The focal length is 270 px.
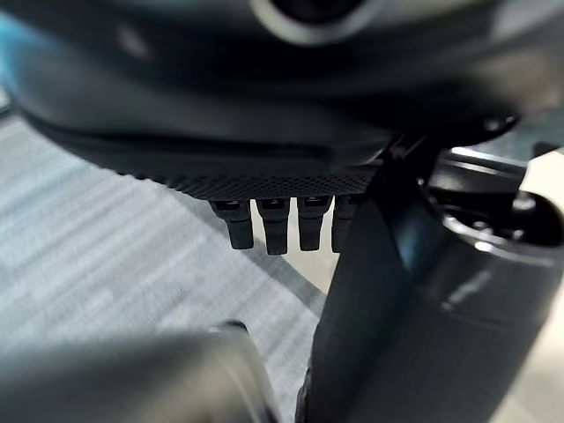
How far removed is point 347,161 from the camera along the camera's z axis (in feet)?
0.208

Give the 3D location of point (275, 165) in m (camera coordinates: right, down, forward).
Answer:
(-0.005, -0.014, 0.065)

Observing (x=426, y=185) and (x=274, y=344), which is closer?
(x=426, y=185)

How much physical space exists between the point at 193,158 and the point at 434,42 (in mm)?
52

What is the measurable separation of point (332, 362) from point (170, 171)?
64 millimetres

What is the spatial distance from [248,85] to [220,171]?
0.025m

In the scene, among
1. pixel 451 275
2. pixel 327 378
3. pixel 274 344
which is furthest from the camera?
pixel 274 344

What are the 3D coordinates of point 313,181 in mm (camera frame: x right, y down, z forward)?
(5, -12, 77)

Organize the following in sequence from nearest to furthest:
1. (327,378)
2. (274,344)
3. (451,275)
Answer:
(451,275)
(327,378)
(274,344)

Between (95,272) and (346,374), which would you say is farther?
(95,272)

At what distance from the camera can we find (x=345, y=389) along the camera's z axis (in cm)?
6.6

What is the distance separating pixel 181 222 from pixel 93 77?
2.397 feet

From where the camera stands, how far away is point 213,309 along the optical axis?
2.098 ft

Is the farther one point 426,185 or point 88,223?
point 88,223

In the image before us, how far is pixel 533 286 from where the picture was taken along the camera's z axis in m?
0.044

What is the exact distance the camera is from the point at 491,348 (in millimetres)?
48

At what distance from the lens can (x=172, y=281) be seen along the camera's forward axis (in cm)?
66.5

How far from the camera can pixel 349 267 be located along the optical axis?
0.067 m

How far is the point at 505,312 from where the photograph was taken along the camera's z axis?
0.045m

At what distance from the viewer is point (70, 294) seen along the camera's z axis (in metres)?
0.645

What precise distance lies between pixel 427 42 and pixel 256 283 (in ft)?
2.167

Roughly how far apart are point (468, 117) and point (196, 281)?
694 millimetres

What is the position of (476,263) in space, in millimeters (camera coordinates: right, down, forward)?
(30, 7, 44)
